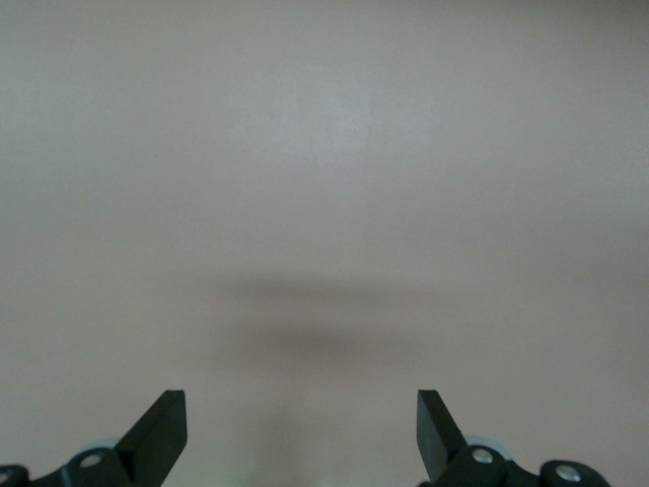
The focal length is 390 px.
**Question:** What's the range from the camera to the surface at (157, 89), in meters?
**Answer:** 0.573 meters

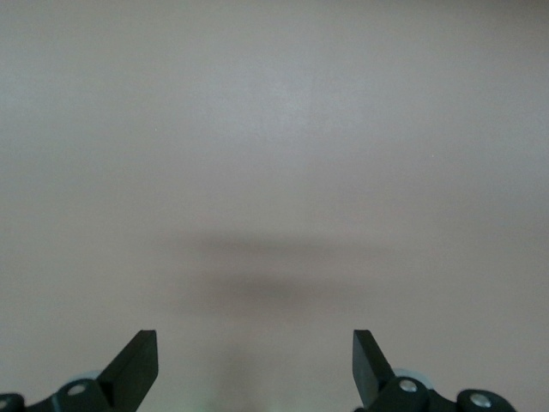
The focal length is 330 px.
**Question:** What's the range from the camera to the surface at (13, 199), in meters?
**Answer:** 0.614 meters

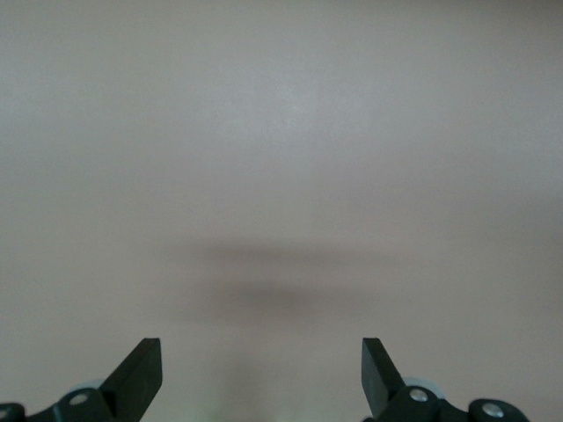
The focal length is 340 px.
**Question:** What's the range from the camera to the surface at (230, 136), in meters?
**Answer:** 0.584 meters

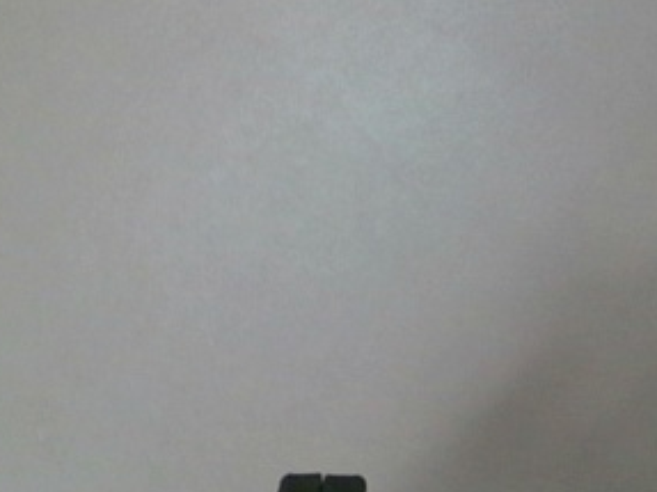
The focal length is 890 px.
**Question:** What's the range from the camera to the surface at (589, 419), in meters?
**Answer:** 0.383 meters

